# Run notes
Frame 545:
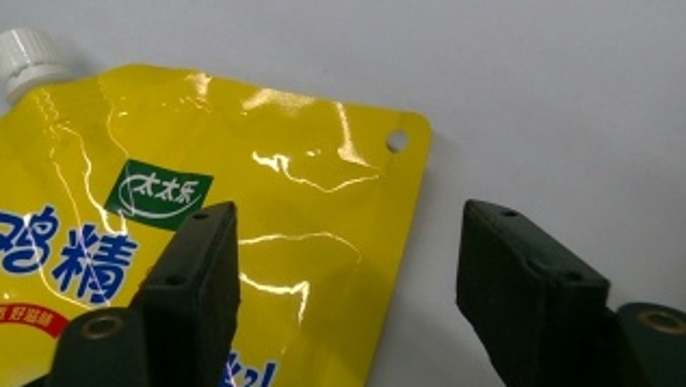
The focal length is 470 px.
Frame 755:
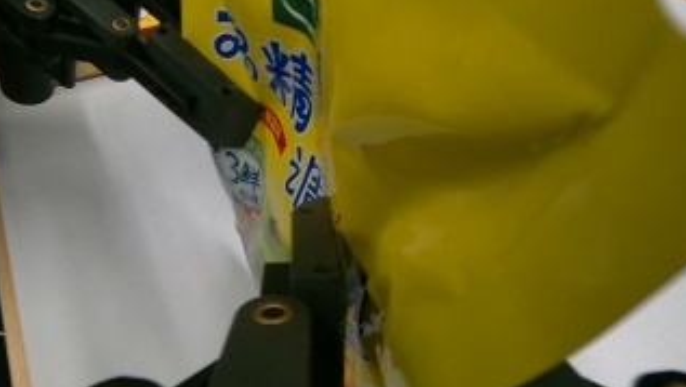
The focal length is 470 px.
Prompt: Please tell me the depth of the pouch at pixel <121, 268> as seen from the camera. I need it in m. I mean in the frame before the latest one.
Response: 0.135 meters.

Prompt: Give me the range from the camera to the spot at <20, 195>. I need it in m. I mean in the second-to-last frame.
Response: 0.141 meters.

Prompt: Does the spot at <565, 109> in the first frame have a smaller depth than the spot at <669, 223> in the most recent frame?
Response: No.

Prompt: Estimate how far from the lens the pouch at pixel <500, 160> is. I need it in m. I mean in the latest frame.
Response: 0.057 meters.

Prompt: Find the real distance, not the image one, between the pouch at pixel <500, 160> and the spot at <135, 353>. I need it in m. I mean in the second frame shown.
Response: 0.223 meters.

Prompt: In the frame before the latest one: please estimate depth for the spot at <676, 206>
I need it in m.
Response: 0.148 meters.

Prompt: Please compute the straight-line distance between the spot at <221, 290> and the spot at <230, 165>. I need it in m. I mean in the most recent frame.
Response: 0.100 meters.

